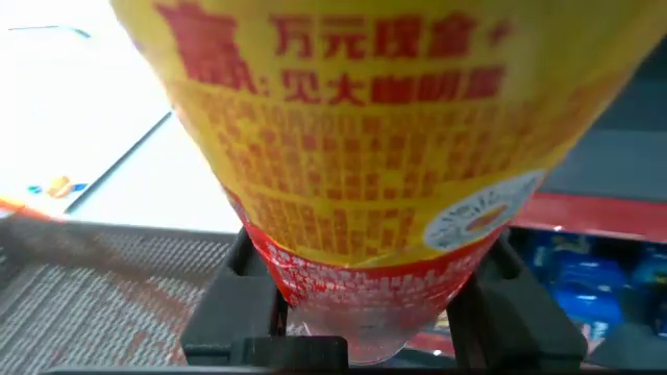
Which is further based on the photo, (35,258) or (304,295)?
(35,258)

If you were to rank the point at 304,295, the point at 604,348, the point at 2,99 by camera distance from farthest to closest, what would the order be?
the point at 2,99, the point at 604,348, the point at 304,295

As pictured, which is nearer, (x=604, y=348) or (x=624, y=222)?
(x=624, y=222)

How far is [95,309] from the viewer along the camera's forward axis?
1.561 feet

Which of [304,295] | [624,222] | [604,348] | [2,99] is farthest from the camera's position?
[2,99]

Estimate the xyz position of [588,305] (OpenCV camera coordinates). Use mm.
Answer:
(450, 197, 601)

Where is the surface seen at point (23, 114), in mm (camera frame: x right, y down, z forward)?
(-1190, -310, 1290)

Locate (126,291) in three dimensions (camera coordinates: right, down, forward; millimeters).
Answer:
(-301, 140, 492)

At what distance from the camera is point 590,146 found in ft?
1.48

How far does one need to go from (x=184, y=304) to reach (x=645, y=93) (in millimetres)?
764

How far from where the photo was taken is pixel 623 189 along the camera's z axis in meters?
0.39

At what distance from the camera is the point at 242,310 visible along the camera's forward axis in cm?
7.4

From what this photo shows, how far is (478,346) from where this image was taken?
0.253ft

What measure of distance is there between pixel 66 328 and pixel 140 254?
12.7 centimetres

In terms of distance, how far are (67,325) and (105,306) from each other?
0.05 metres

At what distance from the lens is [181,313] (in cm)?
46.5

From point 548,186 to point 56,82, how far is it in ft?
5.98

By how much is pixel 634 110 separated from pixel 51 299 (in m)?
0.89

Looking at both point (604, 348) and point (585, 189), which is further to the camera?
point (604, 348)

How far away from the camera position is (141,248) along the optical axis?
514mm

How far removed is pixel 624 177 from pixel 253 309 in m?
0.50

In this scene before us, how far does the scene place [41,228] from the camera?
0.53m

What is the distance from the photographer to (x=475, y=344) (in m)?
0.08
